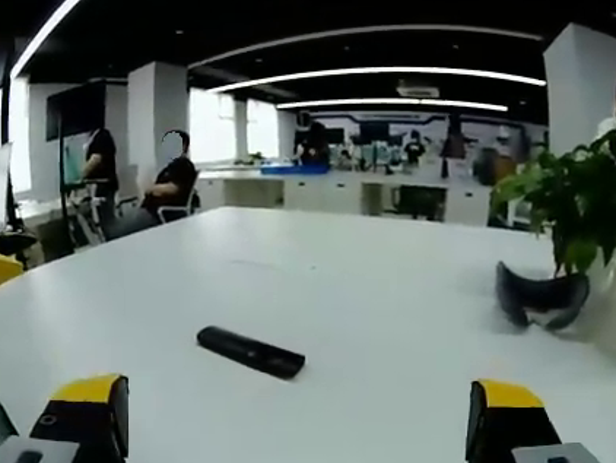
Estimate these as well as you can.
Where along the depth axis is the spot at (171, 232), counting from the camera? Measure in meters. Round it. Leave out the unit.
0.9
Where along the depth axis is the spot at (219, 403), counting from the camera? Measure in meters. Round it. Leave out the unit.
0.3
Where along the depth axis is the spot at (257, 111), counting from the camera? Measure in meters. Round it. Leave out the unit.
5.2
